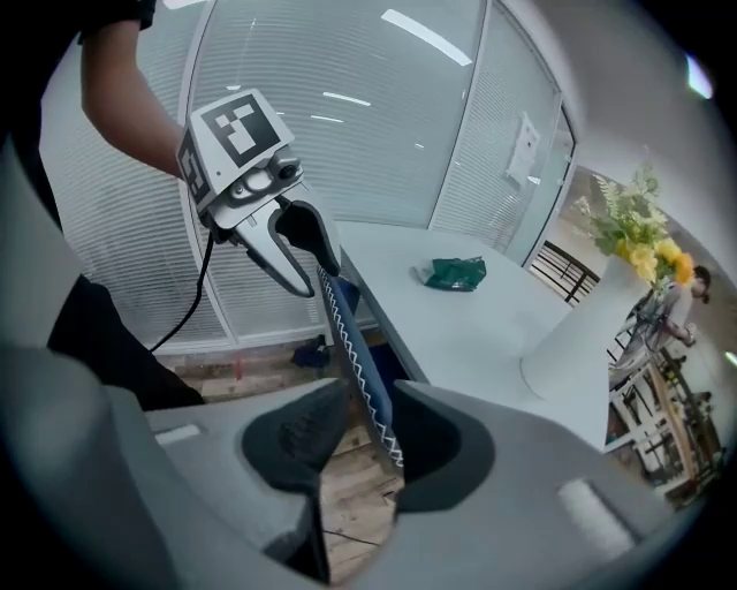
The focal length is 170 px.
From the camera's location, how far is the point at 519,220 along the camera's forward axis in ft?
4.263

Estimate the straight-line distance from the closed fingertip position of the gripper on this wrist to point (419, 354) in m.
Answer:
0.163

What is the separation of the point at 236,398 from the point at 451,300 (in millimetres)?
1081

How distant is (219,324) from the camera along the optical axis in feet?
2.578

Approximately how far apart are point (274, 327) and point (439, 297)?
97.6cm

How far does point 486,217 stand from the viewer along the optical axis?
1071mm

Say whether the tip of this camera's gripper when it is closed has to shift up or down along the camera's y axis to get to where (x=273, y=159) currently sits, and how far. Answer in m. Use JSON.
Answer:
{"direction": "up", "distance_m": 0.171}

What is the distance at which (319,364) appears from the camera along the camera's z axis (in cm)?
98.8

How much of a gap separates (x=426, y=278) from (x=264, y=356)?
1.043 m

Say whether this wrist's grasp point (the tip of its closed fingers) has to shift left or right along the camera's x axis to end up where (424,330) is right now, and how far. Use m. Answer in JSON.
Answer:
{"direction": "right", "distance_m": 0.100}

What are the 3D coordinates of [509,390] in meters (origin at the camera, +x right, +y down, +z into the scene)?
(0.219, 0.152, 0.207)

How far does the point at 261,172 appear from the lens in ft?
0.403

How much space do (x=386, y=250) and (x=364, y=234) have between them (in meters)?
0.139

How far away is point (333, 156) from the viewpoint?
1.787 feet

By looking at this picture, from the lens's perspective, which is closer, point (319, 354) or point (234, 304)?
point (234, 304)

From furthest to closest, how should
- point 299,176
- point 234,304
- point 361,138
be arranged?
point 234,304, point 361,138, point 299,176

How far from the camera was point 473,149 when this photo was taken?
70.0 cm

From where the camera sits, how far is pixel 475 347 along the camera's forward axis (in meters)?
0.270

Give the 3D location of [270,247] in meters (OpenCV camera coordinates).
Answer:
(-0.092, -0.042, 0.146)

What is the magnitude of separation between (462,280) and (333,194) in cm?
57.7

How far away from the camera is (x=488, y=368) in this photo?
0.238 m

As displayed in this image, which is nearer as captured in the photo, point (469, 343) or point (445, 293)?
point (469, 343)

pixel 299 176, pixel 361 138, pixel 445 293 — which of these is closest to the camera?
pixel 299 176

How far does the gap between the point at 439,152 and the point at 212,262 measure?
1.158 m

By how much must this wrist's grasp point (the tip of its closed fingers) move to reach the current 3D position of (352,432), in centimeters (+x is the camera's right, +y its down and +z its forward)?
(-7.7, 66.1, 63.8)

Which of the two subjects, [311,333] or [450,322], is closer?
[450,322]

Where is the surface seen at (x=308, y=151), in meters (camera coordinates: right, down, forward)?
(-0.219, -0.505, 0.502)
